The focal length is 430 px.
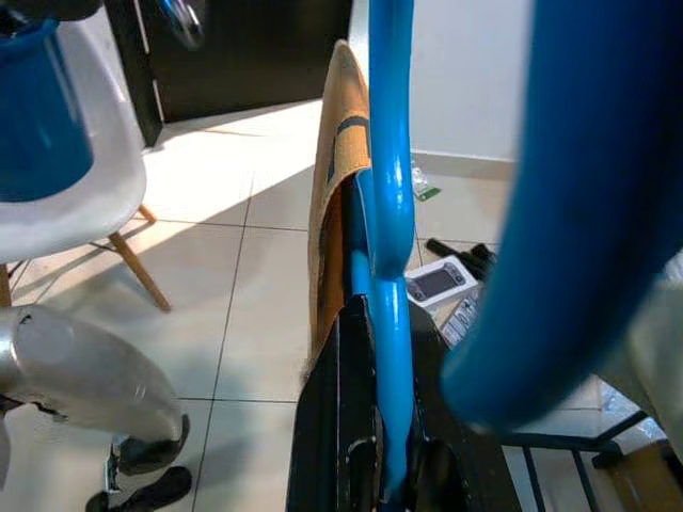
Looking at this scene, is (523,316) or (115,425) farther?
(115,425)

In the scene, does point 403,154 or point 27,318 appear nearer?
point 403,154

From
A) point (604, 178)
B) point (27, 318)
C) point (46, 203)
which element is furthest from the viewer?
point (46, 203)

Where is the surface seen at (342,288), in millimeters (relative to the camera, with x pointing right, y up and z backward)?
(1, -12, -122)

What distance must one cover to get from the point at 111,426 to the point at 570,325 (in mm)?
547

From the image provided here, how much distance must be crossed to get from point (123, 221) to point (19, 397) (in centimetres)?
49.7

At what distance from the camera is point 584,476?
89.2cm

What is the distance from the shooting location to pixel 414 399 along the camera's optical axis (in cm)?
7.0

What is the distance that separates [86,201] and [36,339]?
1.666 feet

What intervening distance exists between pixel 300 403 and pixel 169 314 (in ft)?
3.673

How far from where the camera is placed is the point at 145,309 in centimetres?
110.1

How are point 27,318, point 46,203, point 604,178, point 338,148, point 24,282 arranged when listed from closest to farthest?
1. point 604,178
2. point 338,148
3. point 27,318
4. point 46,203
5. point 24,282

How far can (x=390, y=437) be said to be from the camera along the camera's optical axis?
68 mm

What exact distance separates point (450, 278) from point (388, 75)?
0.985 m

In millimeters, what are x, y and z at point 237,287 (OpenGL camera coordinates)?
(-276, -113, -1178)

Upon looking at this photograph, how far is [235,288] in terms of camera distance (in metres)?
1.175

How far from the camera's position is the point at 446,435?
0.066 m

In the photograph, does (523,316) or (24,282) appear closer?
(523,316)

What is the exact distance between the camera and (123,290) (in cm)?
113.9

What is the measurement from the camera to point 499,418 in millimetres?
65

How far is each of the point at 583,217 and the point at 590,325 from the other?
0.014 metres

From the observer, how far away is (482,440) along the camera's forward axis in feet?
0.219

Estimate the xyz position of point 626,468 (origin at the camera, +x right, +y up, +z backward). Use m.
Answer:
(0.592, -0.458, -0.873)
